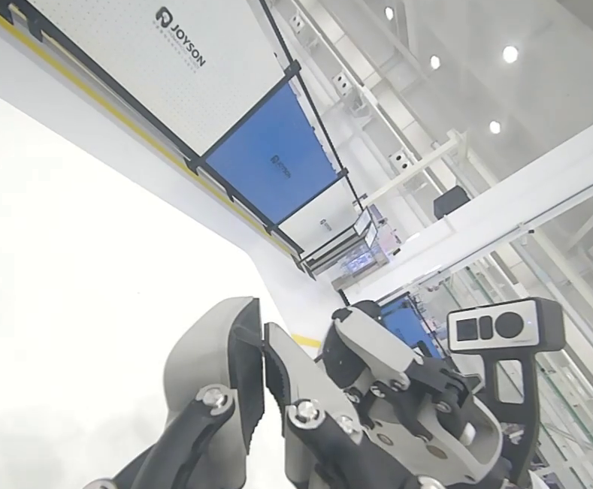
Find the distance between point (270, 451) and the camera. In meters, please. Answer in a sentence.
=> I'd say 0.40 meters.
Estimate depth: point (576, 300). In meters, please. Tell me briefly.
=> 4.24 meters from the camera.
Please give distance of point (263, 31) from point (576, 300). In meters, please. Tell me briefly.
=> About 4.41 meters.
Which object lies further away from the lens, point (116, 112) or point (403, 63)? Answer in a sentence.
=> My answer is point (403, 63).
What distance is point (355, 1) from the camera at in meters? Tell me briefly.
=> Estimated at 5.42 meters.
